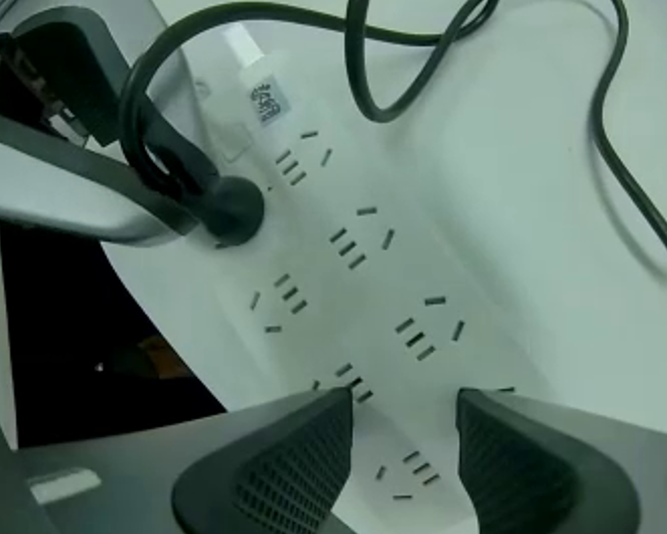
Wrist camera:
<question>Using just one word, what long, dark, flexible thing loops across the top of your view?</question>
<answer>Cable</answer>
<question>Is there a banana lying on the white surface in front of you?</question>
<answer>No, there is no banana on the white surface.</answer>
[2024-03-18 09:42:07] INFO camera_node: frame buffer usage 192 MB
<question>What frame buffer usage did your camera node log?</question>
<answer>192 MB</answer>
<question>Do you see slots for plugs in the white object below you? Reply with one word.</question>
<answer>Yes</answer>
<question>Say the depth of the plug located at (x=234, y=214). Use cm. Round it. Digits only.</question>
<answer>12</answer>
